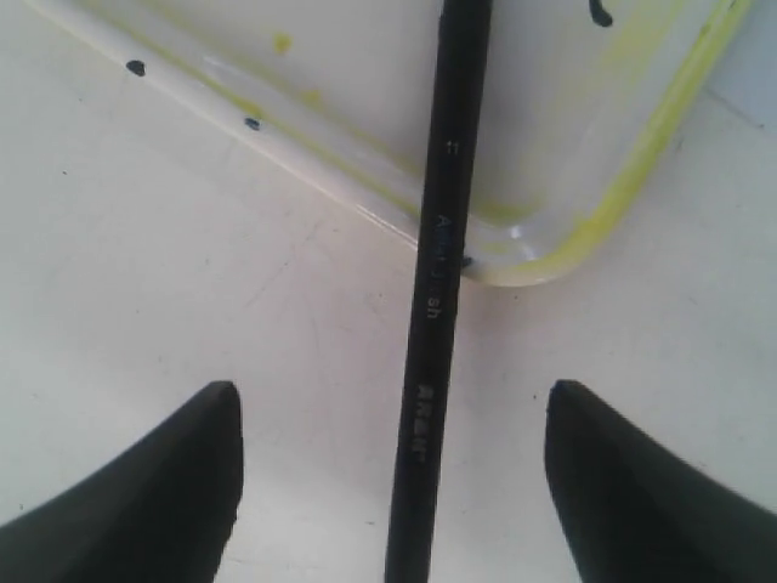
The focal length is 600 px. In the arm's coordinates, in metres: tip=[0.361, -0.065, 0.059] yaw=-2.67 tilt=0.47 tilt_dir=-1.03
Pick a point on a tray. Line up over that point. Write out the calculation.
Tray: pixel (319, 81)
Spot straight below the gripper: (397, 410)
Offset right in the picture ≈ -0.023 m
Offset up in the picture ≈ 0.089 m
Picture right, in the arm's axes = (cos(yaw), sin(yaw)) = (cos(-2.67), sin(-2.67)) = (-0.891, -0.454)
Picture up, in the arm's axes = (-sin(yaw), cos(yaw)) = (0.454, -0.891)
Move = offset right * picture right + offset up * picture up = -0.023 * (-0.891, -0.454) + 0.089 * (0.454, -0.891) = (0.061, -0.069) m
New position = tip + move = (0.361, -0.065) + (0.061, -0.069) = (0.422, -0.134) m
Distance to move = sqrt(0.061^2 + (-0.069)^2) = 0.092 m
Lined up to begin with (within 0.02 m)? 0.092 >= 0.02, so no
